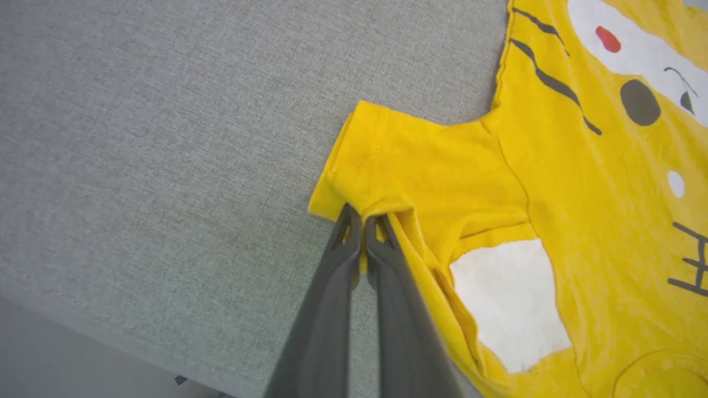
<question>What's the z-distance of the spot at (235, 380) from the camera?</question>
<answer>Approximately 4.9 inches.</answer>
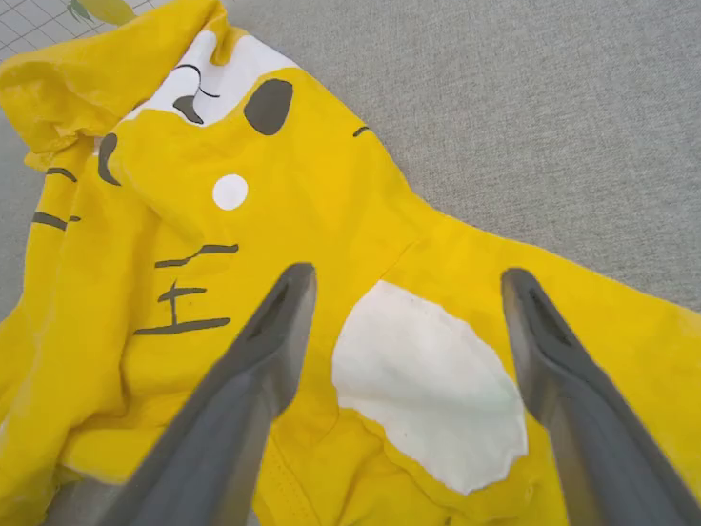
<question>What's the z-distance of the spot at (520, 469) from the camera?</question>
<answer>Approximately 5.2 inches.</answer>
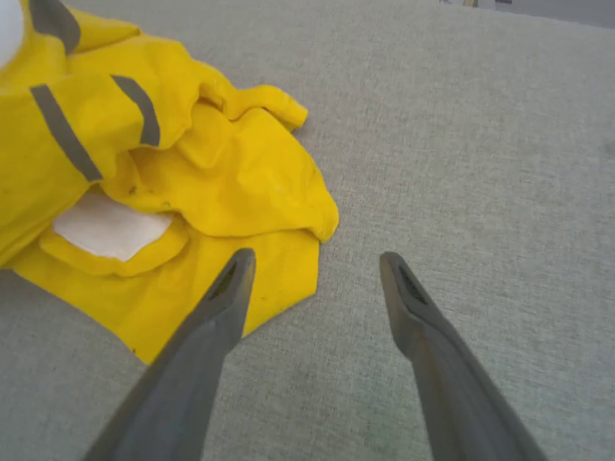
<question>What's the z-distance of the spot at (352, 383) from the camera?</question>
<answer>Approximately 5.3 inches.</answer>
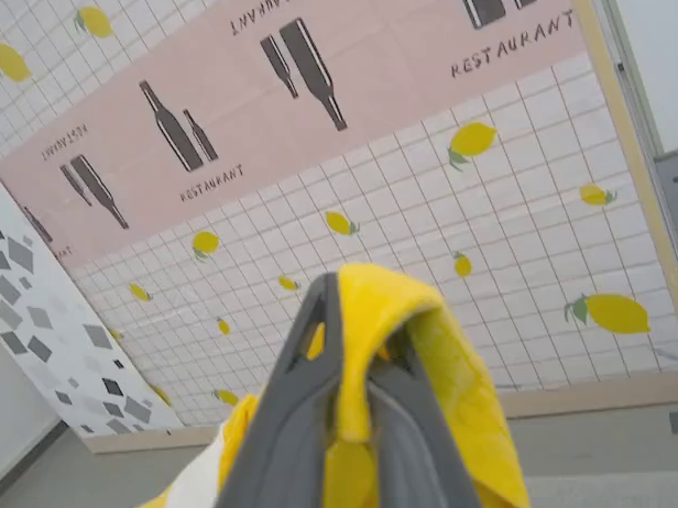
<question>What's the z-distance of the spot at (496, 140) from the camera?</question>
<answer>Approximately 31.6 inches.</answer>
